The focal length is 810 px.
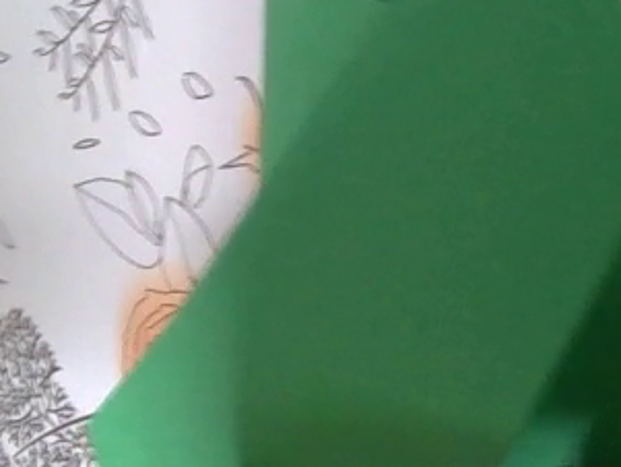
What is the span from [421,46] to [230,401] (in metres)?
0.047

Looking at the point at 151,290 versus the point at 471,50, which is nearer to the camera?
the point at 471,50

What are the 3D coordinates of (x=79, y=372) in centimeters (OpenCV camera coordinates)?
(-4.7, 2.8, 17.1)

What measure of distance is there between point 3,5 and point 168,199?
0.057 metres

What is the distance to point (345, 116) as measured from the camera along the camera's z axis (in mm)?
85

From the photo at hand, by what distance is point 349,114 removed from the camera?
0.084 meters

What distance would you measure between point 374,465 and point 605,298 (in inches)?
1.19

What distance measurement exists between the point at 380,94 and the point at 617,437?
0.148ft

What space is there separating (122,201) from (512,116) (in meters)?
0.090

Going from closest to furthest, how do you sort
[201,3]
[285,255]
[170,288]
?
[285,255] < [201,3] < [170,288]

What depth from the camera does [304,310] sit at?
8.9cm

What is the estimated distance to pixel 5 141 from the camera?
0.171 metres

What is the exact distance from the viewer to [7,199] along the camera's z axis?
0.578 feet

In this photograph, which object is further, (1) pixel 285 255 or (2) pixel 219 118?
(2) pixel 219 118

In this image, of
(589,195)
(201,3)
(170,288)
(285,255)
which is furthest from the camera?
(170,288)

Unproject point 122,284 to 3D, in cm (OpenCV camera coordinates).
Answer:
(-3.4, 0.9, 15.3)

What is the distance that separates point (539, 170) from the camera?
0.072 meters

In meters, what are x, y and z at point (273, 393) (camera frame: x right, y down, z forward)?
(-0.004, 0.018, 0.092)

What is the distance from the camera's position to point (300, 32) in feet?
0.346

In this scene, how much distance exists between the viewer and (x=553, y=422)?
9.0 centimetres

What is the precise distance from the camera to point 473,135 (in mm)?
76

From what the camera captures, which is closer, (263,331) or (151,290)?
(263,331)
